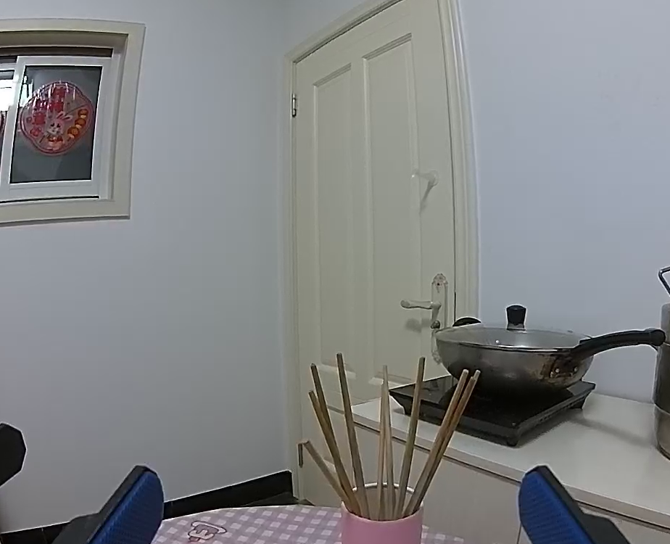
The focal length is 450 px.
(1) Estimate the distance from the camera to the spot at pixel (637, 277).
Solution: 0.81 m
(2) Estimate the distance from the camera to the spot at pixel (310, 96).
Solution: 1.80 m
(3) Estimate the distance from the camera to the spot at pixel (431, 96).
Solution: 1.29 m
(4) Estimate the distance from the camera to the spot at pixel (225, 380).
Solution: 1.79 m
(5) Estimate the distance from the camera to the spot at pixel (261, 63).
Solution: 1.93 m
(6) Estimate the distance from the camera to the spot at pixel (568, 463).
Solution: 0.53 m
(7) Looking at this photo, what's the depth of the spot at pixel (618, 104)?
Solution: 0.83 m
